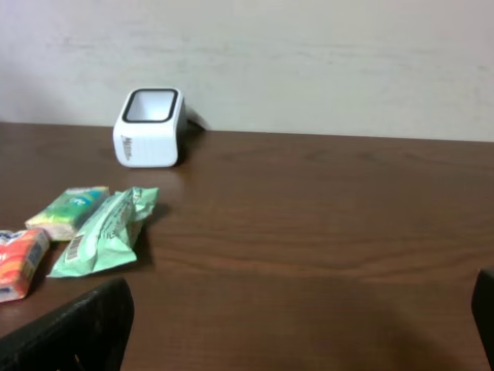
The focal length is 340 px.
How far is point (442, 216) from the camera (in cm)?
40.6
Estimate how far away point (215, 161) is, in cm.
51.8
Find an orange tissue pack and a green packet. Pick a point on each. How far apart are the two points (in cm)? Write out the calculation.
Orange tissue pack: pixel (7, 251), depth ≈ 29.6 cm
Green packet: pixel (99, 248), depth ≈ 29.8 cm
Difference in the image plane ≈ 8.1 cm
Depth difference = 29.8 − 29.6 = 0.2 cm
Straight-line distance = √(difference in the image plane² + depth difference²) = √(8.1² + 0.2²) = 8.1 cm
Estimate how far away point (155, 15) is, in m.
0.527
